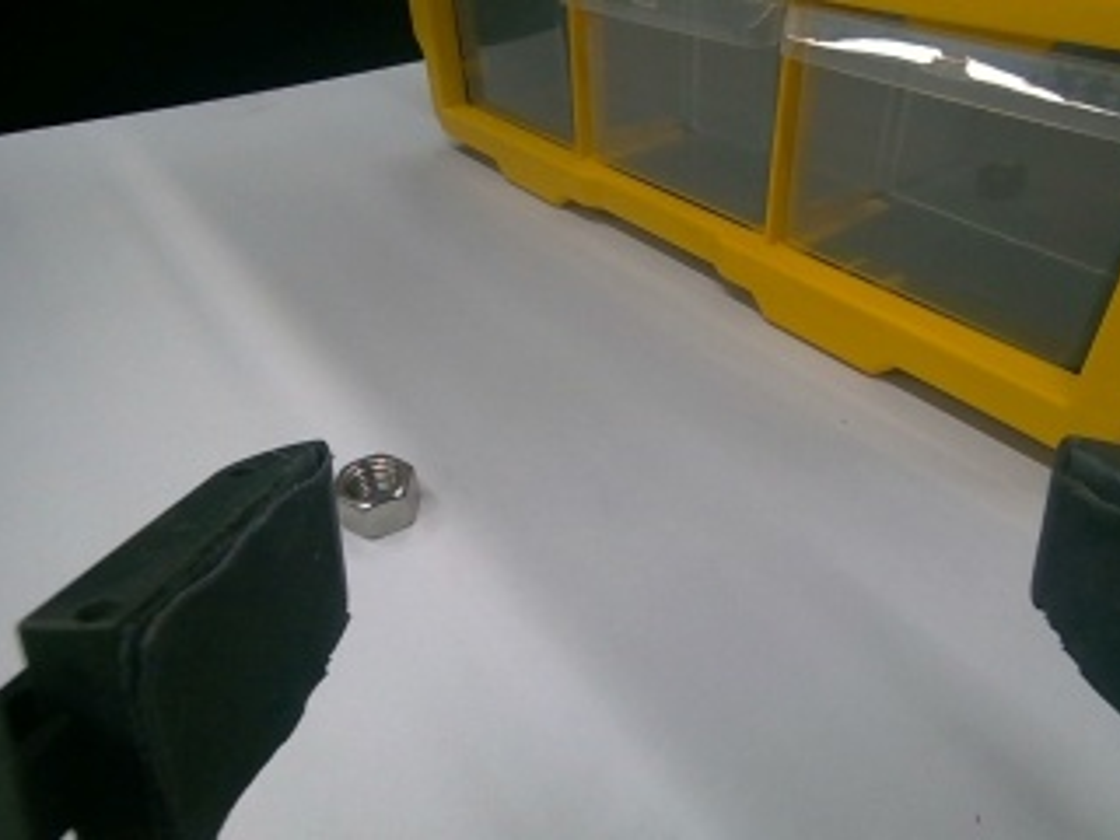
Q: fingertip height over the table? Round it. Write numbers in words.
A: three inches
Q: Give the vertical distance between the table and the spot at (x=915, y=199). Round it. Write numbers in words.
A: two inches
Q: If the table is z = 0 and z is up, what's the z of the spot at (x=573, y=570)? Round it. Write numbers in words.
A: zero inches
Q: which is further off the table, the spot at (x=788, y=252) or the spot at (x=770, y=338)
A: the spot at (x=788, y=252)
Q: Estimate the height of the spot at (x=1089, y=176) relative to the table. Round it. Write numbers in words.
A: three inches
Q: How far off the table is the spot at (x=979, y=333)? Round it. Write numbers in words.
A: one inch
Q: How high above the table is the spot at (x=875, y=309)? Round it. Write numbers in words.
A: one inch
